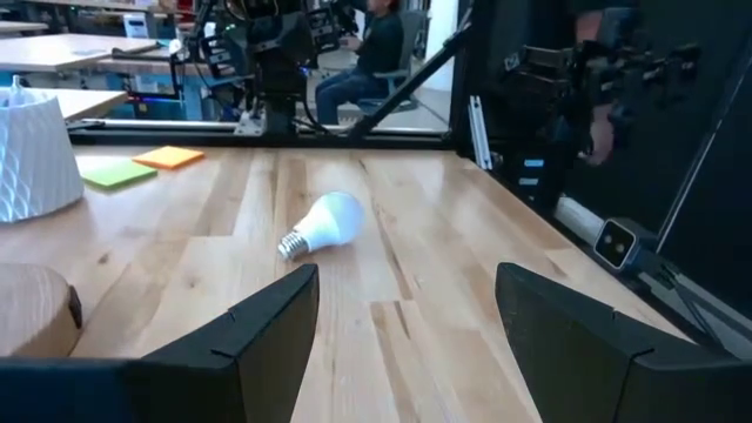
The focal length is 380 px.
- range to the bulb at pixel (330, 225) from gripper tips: 11.1 in
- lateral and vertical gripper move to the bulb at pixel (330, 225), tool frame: 2.3 in to the left; 3.4 in down
